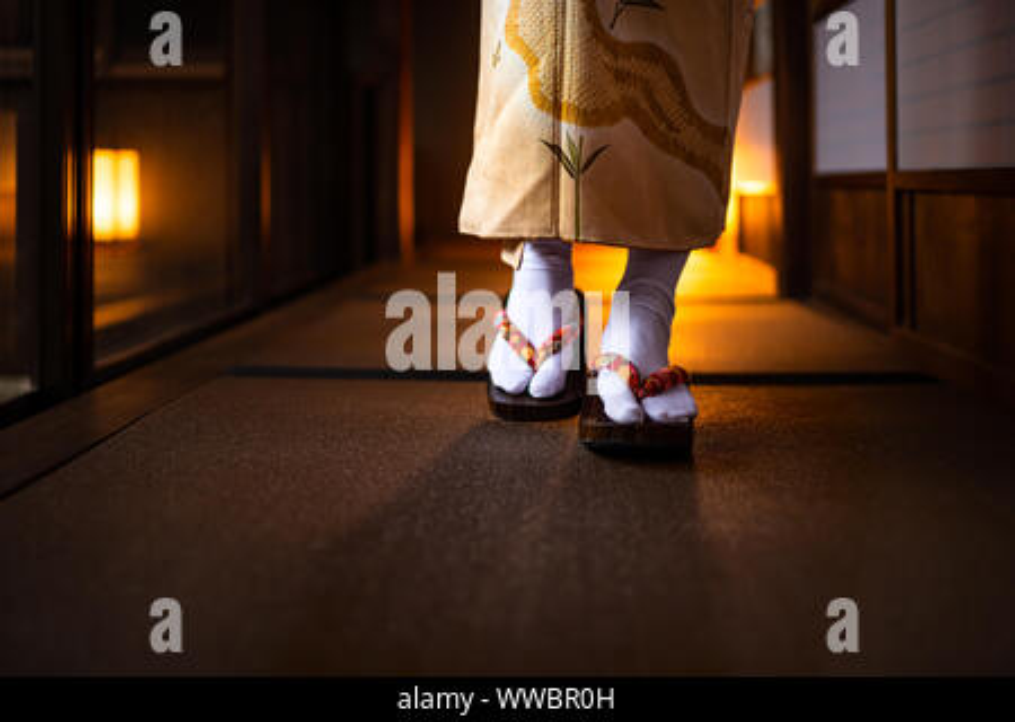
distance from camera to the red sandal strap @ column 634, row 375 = 157.3 centimetres.
